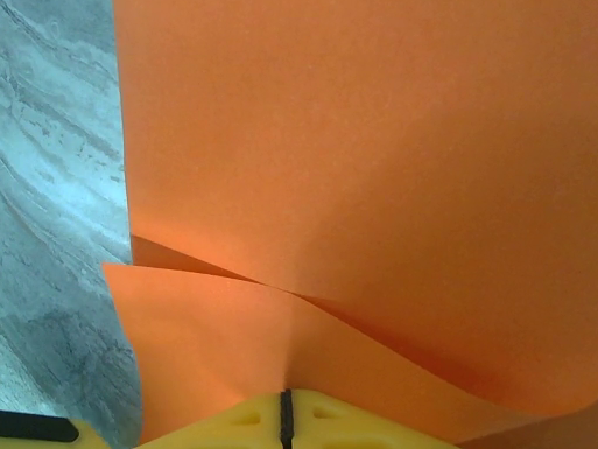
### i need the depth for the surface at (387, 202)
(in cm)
7.1 cm

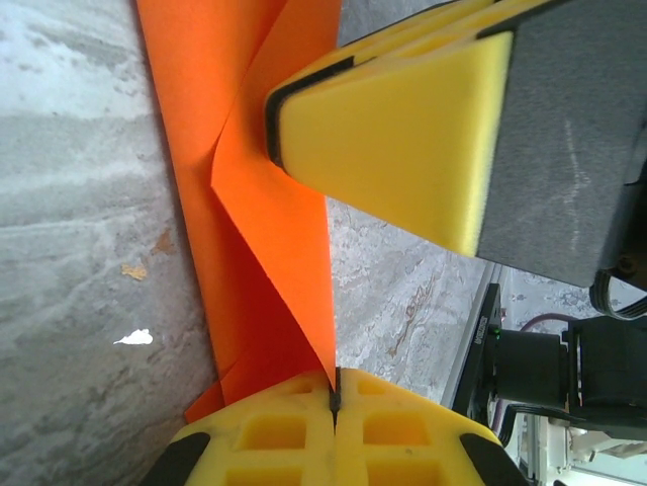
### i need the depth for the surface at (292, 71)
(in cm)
9.4 cm

